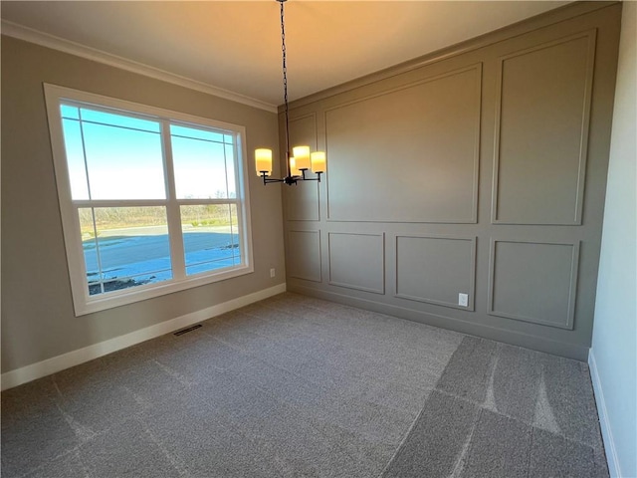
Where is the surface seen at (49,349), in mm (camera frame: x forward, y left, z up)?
(2357, 2263, -924)

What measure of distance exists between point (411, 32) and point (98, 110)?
9.41 feet

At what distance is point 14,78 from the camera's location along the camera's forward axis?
211 centimetres

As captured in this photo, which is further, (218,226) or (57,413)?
(218,226)

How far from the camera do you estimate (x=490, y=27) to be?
7.59 ft

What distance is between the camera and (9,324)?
2.15 metres

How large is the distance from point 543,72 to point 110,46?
11.7 ft

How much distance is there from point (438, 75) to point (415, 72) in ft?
0.80

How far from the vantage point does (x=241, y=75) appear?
3.03 metres

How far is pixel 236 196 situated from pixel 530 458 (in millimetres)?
3587

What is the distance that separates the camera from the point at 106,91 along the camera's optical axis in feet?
8.39

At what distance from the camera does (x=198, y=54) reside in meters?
2.57

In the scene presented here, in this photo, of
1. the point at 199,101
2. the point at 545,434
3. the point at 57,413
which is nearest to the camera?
the point at 545,434

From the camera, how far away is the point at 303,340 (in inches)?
111

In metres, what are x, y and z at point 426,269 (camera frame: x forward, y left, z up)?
(3.02, -1.16, -0.33)

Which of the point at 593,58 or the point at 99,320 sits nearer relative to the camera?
the point at 593,58

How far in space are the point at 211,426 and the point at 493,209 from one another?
9.16 feet

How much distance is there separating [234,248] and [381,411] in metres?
2.67

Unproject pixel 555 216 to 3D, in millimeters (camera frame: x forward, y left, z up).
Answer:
(2270, -1921, 181)

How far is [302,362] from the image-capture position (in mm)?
2428

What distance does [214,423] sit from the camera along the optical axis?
1778 mm

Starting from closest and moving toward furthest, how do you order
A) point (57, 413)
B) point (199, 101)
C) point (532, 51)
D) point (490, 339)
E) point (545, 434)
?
point (545, 434) < point (57, 413) < point (532, 51) < point (490, 339) < point (199, 101)
